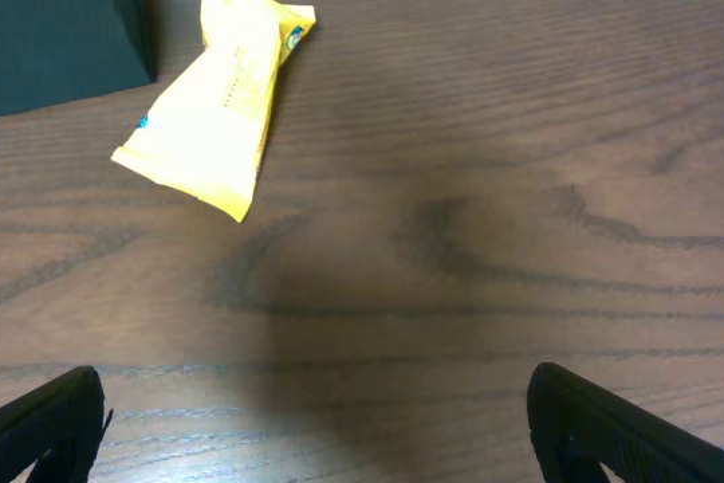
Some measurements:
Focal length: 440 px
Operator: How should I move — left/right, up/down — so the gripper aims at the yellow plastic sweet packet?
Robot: Left 5.4 cm; up 2.6 cm
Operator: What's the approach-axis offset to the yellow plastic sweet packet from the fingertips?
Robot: 13.1 cm
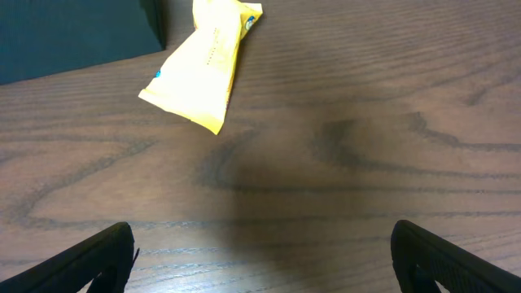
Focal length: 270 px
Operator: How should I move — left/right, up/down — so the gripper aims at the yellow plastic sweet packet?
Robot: Left 5.4 cm; up 2.6 cm
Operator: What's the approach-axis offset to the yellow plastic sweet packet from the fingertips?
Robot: 13.1 cm
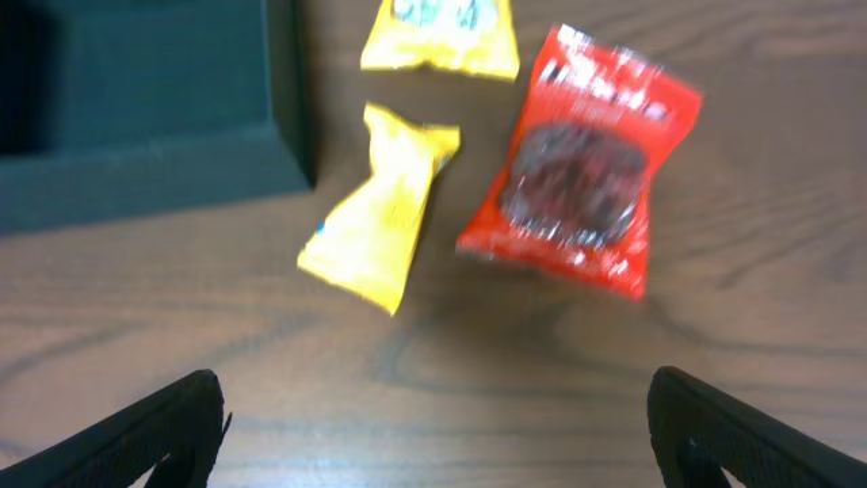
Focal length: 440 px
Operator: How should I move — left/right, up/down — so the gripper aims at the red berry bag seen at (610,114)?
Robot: Right 11.5 cm; up 2.9 cm
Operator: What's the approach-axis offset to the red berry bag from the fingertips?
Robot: 22.0 cm
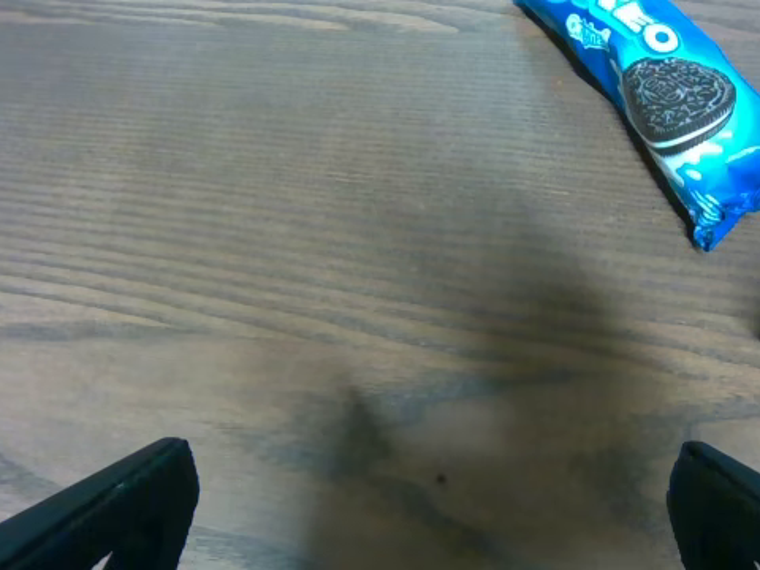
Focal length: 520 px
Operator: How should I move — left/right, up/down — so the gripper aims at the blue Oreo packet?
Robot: Right 10.9 cm; up 3.4 cm
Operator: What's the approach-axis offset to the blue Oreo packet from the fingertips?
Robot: 11.3 cm
